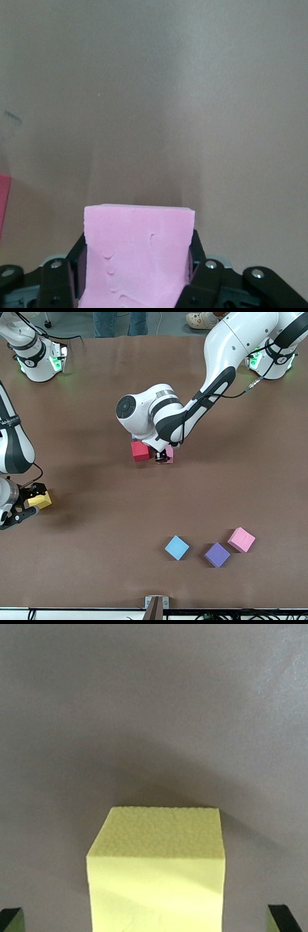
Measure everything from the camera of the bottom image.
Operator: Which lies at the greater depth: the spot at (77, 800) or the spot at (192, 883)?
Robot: spot at (77, 800)
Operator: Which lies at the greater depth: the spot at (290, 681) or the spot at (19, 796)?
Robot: spot at (19, 796)
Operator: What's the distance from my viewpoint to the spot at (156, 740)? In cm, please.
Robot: 22.0
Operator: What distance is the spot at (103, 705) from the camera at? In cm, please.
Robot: 21.8
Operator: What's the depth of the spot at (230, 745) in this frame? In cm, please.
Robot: 21.5
